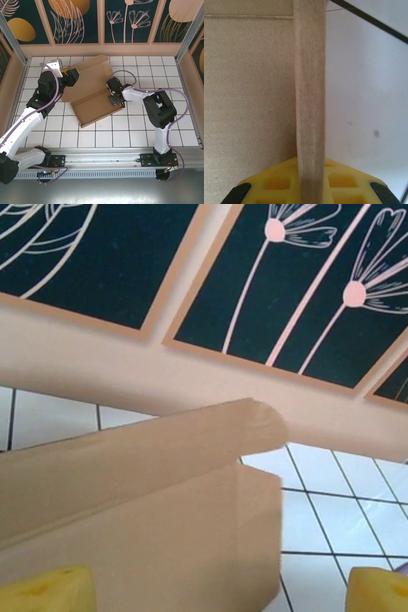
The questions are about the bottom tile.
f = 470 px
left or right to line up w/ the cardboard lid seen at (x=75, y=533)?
Left for the cardboard lid seen at (x=75, y=533).

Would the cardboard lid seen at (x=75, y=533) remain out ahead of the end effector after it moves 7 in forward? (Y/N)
N

